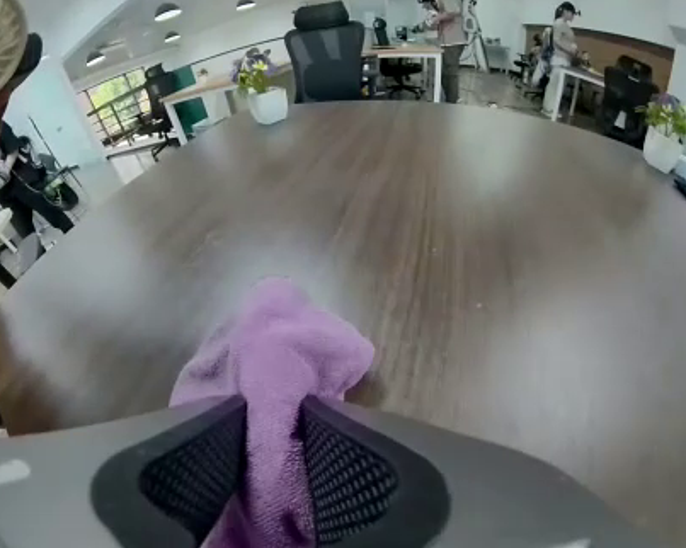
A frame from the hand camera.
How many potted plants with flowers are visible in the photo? There are two potted plants with flowers.
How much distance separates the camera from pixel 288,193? 11.2 inches
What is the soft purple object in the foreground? A cloth
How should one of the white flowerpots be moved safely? Grasp the pot firmly by its sides and keep it upright, avoiding the flowers.
